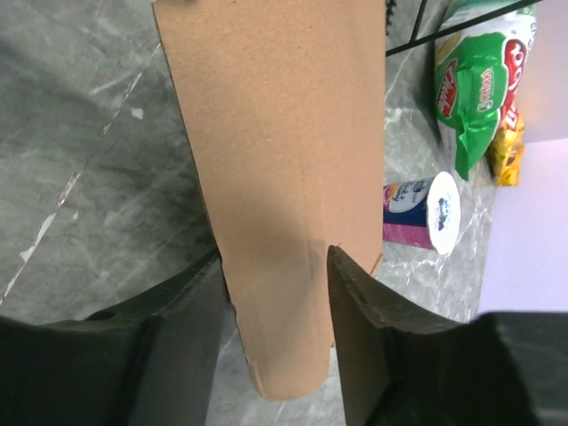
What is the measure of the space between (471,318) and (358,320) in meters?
0.563

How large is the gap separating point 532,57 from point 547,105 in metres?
0.110

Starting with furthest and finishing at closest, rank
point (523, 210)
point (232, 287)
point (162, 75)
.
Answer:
1. point (523, 210)
2. point (162, 75)
3. point (232, 287)

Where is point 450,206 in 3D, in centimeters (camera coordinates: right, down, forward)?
(14.6, -0.4, 31.7)

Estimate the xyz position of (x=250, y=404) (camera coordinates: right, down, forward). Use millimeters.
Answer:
(-27, 131, 235)

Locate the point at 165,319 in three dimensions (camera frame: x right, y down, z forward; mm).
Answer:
(-27, 23, 74)

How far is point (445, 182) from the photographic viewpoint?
307 millimetres

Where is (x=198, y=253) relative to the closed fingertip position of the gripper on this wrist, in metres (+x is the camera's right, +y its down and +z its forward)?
(-0.050, 0.007, 0.059)

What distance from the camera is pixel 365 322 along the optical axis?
7.4 centimetres

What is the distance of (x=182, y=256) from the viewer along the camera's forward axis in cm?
20.1

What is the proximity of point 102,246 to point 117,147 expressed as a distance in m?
0.050

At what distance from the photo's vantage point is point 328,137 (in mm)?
154

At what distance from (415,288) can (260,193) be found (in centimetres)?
34.0

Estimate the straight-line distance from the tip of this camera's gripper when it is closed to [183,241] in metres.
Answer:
0.076

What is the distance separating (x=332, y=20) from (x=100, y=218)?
14.0 cm

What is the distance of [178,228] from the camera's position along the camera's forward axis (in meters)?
0.199

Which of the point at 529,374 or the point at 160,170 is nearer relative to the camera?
the point at 529,374

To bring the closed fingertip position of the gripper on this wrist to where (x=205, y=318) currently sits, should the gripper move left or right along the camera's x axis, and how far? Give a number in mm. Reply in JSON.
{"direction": "left", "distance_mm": 20}

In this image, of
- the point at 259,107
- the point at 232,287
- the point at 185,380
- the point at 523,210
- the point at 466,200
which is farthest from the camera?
the point at 523,210

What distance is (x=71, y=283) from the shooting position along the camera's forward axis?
0.528ft

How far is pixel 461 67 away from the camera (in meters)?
0.337

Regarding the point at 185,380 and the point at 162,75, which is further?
the point at 162,75

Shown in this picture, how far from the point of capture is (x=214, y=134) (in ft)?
0.350

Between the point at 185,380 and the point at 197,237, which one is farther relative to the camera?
the point at 197,237

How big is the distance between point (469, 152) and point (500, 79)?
10.1cm

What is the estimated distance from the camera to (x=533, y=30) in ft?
1.225

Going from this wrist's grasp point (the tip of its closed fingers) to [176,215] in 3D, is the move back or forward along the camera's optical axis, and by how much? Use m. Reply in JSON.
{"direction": "forward", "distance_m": 0.049}
